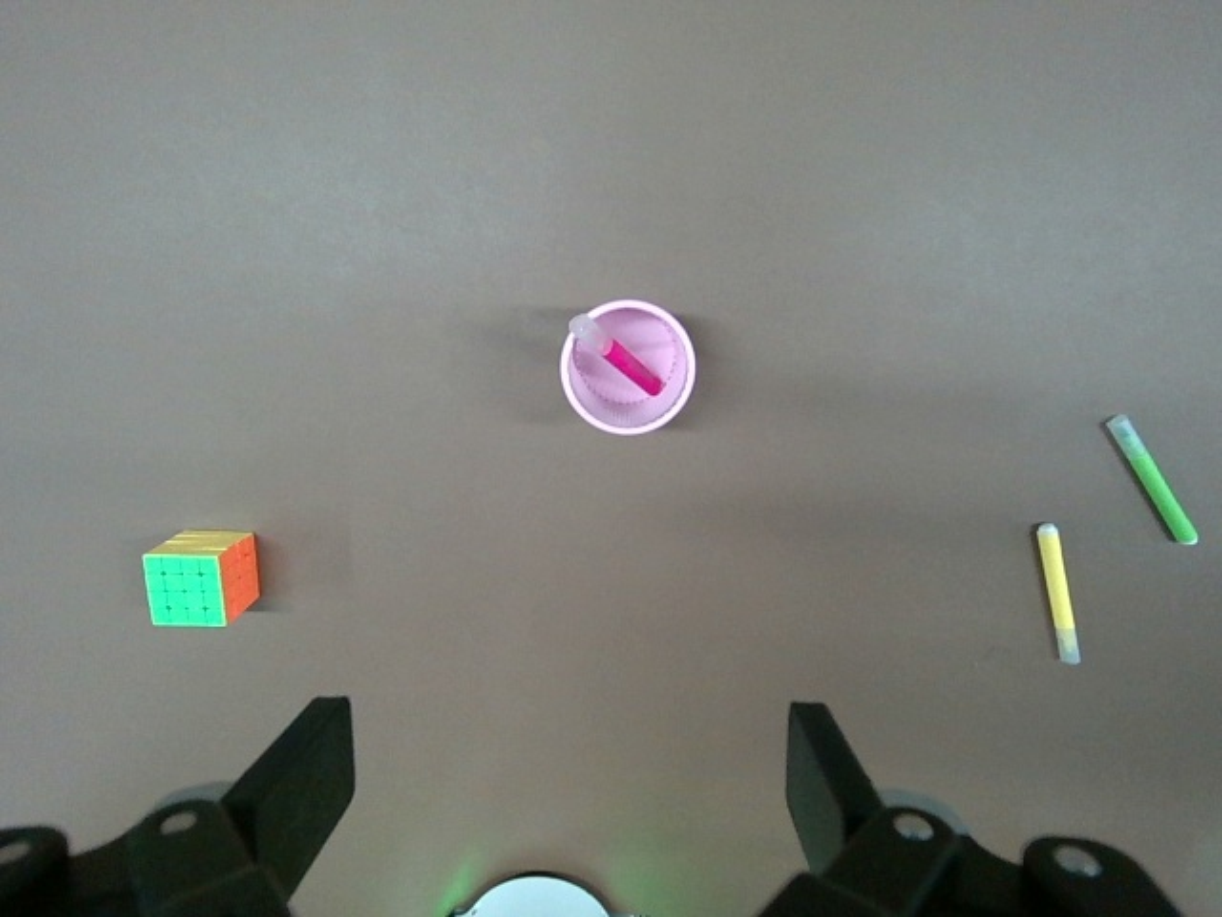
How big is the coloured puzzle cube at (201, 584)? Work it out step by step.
True span ≈ 7.6 cm
Opposite edges: (201, 532), (201, 625)
Apparent span = 625 − 532 = 93 px
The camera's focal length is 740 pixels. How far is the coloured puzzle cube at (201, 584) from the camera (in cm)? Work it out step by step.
Depth = focal length × true span ÷ apparent span = 740 × 7.6 ÷ 93 = 60.5 cm
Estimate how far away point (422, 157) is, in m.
0.554
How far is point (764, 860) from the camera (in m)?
0.702
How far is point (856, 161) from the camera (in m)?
0.555
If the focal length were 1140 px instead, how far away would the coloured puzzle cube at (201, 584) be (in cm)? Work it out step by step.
Depth = focal length × true span ÷ apparent span = 1140 × 7.6 ÷ 93 = 93.2 cm
